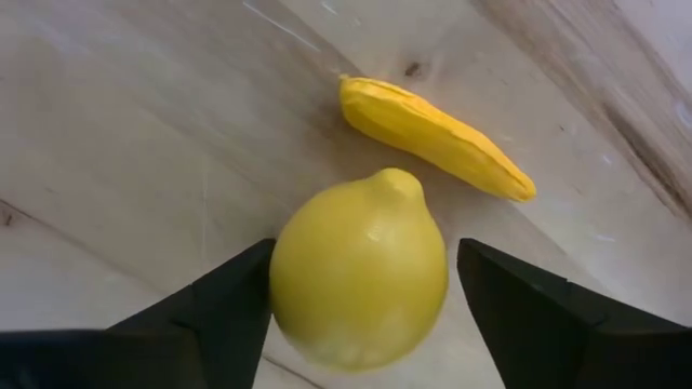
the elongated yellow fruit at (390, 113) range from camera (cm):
8.6
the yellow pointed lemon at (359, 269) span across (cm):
4.4
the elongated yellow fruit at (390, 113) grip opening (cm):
1.2
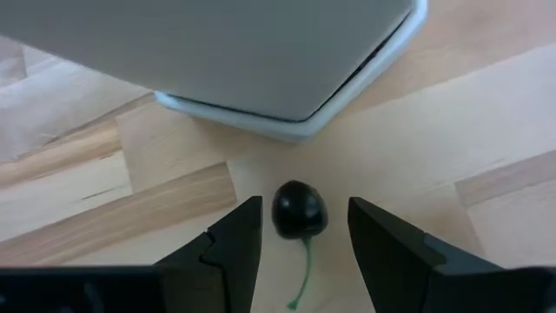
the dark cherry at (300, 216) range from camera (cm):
12.1
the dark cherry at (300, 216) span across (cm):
2.4
